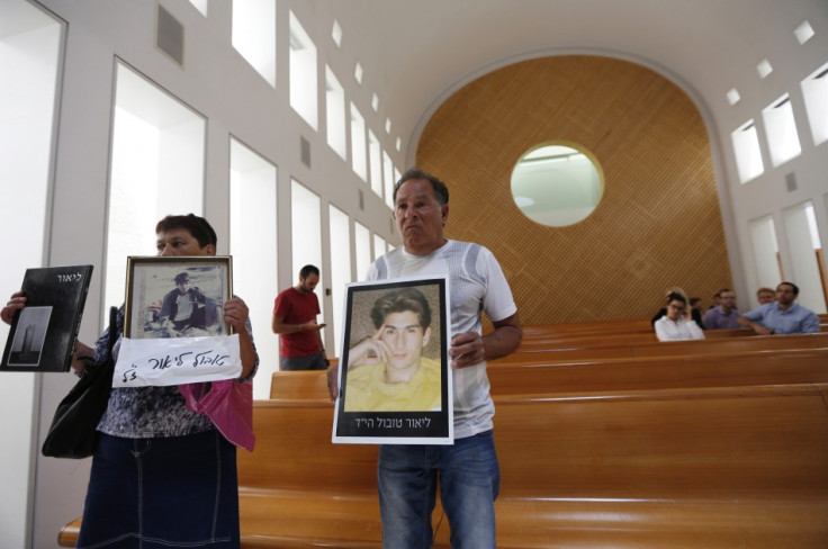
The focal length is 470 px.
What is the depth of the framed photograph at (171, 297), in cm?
116.3
